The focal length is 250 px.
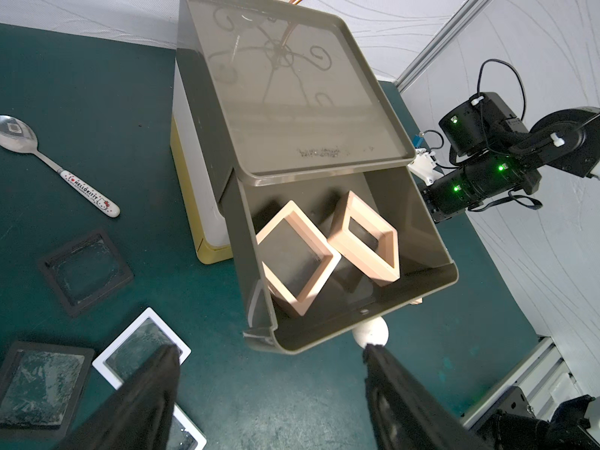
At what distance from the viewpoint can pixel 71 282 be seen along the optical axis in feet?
0.834

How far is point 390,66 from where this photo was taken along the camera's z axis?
764 millimetres

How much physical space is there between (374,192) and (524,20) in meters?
0.640

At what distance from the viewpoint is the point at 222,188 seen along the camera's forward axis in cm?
18.5

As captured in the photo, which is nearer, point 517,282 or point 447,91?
point 517,282

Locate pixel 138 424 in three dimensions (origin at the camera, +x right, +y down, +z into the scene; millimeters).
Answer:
(-45, 52, 66)

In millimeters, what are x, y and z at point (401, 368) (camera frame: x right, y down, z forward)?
(30, 41, 83)

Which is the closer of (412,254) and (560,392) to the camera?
(412,254)

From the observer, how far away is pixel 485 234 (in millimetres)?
716

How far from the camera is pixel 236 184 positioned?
0.166 m

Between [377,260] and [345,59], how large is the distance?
0.681ft

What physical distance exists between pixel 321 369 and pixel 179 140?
0.349 m

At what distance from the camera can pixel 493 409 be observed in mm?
485

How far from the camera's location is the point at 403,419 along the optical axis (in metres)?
0.074

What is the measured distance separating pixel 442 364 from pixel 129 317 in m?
0.498

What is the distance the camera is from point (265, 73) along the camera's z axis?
0.212 meters

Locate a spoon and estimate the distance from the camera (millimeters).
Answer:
(52, 163), 279 millimeters

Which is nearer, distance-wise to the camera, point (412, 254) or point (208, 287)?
point (412, 254)
